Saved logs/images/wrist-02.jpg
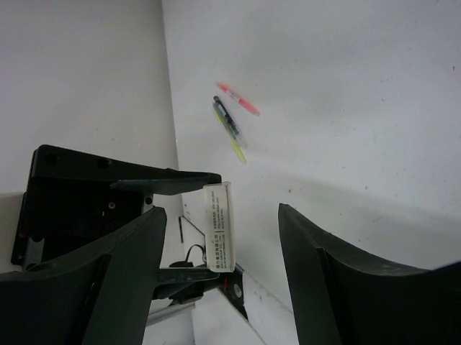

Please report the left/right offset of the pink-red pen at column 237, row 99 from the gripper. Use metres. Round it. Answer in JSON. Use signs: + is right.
{"right_m": 0.02}
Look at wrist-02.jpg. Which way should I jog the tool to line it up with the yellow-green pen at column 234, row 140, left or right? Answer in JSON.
{"answer": "right"}
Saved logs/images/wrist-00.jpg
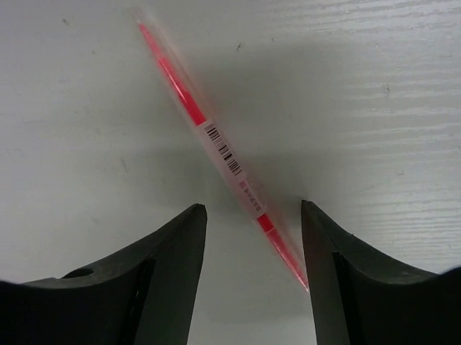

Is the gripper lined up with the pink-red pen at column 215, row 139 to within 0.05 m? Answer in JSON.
{"answer": true}
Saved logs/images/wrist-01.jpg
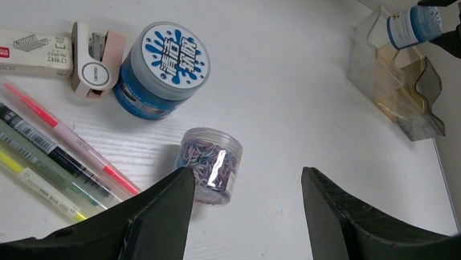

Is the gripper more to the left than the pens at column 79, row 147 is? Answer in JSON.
{"answer": false}
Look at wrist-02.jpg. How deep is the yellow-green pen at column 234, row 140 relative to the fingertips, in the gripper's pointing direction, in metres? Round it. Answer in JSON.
{"answer_m": 0.31}
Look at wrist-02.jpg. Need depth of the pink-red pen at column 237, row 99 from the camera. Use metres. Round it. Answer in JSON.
{"answer_m": 0.50}
